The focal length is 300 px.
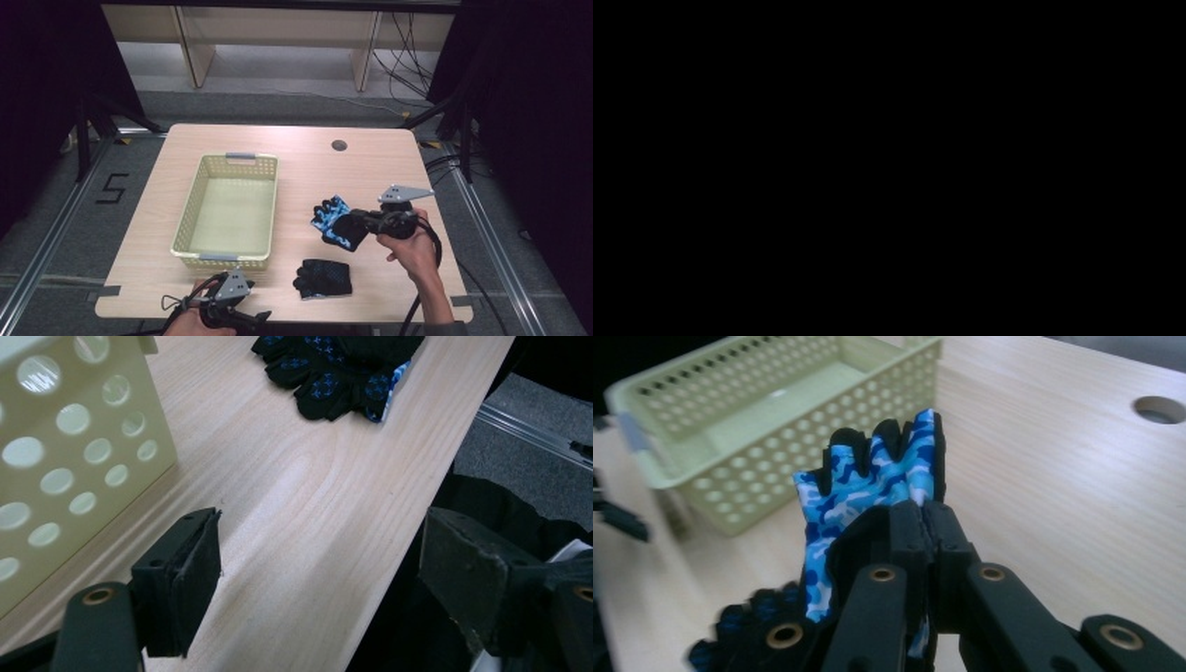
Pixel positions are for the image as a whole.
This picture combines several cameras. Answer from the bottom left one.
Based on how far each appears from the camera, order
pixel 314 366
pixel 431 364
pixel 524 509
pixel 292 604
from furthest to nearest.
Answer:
pixel 524 509, pixel 431 364, pixel 314 366, pixel 292 604

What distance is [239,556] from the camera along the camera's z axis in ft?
0.414

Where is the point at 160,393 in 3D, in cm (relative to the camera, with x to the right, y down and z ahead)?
(-7.4, -6.1, 16.4)

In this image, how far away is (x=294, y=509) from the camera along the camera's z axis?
13.9cm

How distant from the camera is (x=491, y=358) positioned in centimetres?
20.5

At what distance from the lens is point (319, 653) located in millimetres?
112

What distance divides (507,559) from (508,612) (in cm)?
1.1

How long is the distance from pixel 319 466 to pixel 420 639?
0.152 metres

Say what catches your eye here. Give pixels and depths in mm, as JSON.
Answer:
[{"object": "pale yellow perforated basket", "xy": [63, 442], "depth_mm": 88}]

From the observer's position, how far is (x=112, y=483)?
11.5 cm

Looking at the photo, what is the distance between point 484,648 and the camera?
6.8cm

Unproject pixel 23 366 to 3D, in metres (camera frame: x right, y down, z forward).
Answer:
(-0.062, -0.031, 0.068)

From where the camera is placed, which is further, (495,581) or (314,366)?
(314,366)

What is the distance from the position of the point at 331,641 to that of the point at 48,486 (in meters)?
0.108

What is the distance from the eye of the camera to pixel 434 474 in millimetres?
155

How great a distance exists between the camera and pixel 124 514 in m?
0.130

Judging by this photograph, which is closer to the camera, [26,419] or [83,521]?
[26,419]

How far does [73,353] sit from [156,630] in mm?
71
